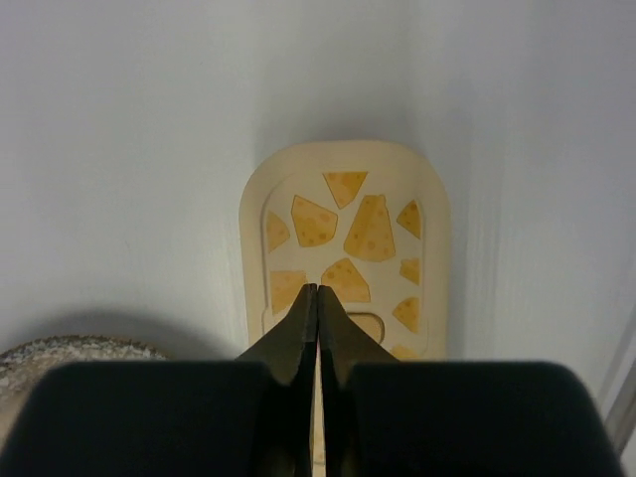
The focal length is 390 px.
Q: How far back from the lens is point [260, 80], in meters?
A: 0.222 m
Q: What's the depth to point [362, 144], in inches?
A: 7.0 in
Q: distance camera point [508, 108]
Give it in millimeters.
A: 209 mm
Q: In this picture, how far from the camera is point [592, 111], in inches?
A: 8.1 in
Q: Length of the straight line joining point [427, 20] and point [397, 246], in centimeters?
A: 12.3 cm
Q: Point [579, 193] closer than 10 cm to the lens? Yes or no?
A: No
